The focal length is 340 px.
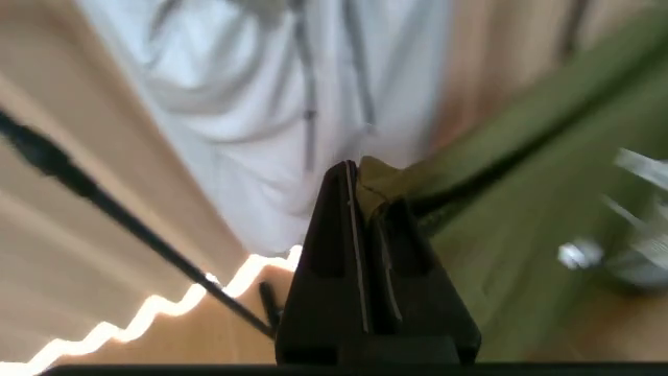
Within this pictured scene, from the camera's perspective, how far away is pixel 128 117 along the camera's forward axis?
1.916ft

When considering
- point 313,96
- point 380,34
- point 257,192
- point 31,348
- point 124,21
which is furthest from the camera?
point 31,348

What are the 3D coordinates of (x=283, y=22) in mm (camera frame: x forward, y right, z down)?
(285, -39, -139)

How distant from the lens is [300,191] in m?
0.505

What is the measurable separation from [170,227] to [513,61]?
0.898m

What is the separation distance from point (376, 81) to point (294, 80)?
8.4 cm

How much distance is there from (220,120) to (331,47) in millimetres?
185

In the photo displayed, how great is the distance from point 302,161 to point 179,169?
37.7 centimetres

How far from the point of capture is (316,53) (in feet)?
0.980

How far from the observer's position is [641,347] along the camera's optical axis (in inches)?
31.05

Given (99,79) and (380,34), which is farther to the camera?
(99,79)

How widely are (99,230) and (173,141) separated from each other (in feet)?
0.926

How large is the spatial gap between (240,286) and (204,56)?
870mm

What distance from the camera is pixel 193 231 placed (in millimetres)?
835

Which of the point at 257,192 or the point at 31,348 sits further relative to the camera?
the point at 31,348

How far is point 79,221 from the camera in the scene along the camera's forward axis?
685mm

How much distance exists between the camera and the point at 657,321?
82.5 cm

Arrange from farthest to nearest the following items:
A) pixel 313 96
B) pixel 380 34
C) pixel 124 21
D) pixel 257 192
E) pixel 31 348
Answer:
pixel 31 348 > pixel 257 192 > pixel 124 21 > pixel 313 96 > pixel 380 34

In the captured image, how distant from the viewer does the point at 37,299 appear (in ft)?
2.591

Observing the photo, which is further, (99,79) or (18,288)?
(18,288)

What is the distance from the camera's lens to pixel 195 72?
345 millimetres

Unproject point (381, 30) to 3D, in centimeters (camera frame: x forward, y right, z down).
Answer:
(25.5, 3.9, -11.8)

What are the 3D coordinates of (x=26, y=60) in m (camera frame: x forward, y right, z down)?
(0.466, -0.419, -0.175)
